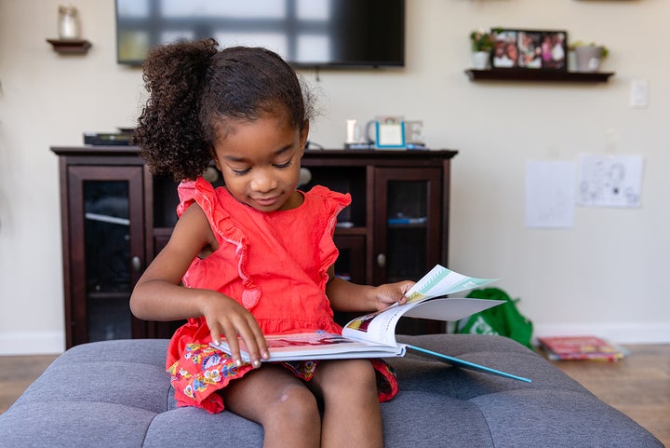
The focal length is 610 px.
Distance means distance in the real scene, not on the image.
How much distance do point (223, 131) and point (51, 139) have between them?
178 centimetres

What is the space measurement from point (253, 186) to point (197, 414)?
373 mm

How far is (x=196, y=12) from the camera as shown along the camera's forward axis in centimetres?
242

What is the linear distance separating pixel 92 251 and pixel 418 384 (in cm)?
149

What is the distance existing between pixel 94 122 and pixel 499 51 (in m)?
1.71

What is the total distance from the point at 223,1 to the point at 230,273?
5.52ft

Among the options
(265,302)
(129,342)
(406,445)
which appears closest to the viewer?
(406,445)

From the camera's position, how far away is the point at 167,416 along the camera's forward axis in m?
0.94

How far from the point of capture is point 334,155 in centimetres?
218

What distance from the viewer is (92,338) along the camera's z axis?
2.21 m

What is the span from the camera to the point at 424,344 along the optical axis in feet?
4.44

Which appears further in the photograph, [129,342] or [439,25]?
[439,25]

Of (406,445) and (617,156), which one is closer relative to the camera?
(406,445)

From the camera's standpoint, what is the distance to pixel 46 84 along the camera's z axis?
246cm

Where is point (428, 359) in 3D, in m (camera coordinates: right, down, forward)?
(0.20, 0.28, 1.27)

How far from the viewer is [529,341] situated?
2.47 meters

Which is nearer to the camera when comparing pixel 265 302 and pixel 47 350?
pixel 265 302

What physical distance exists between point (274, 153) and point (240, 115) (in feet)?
0.27

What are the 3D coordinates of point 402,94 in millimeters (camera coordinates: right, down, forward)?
(288, -552, 2594)

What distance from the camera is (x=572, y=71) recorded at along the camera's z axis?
2635 millimetres

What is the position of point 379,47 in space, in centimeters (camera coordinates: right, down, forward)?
(18, -72, 248)

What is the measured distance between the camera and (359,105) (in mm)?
2580

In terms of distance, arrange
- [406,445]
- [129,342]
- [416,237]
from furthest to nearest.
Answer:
[416,237], [129,342], [406,445]
